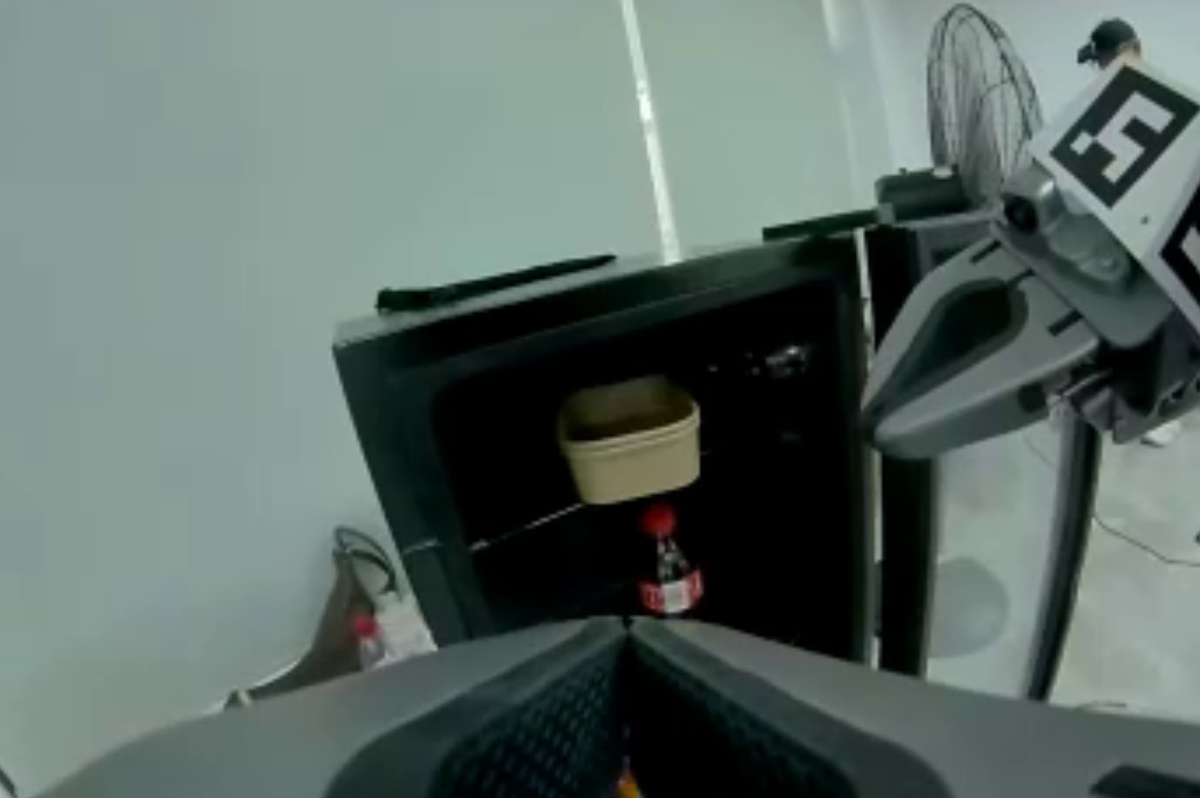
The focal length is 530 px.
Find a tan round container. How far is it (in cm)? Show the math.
Pixel: (634, 442)
Edge pixels: (564, 454), (698, 427)
Apparent span = √((698 - 564)² + (454 - 427)²) = 137 px
True span ≈ 10.4 cm
Distance from the camera = focal length × true span / apparent span = 530 × 10.4 / 137 = 40.2 cm
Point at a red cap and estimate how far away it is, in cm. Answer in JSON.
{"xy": [659, 519], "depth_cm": 47.1}
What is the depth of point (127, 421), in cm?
63.0
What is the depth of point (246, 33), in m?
0.732
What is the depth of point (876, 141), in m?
2.586
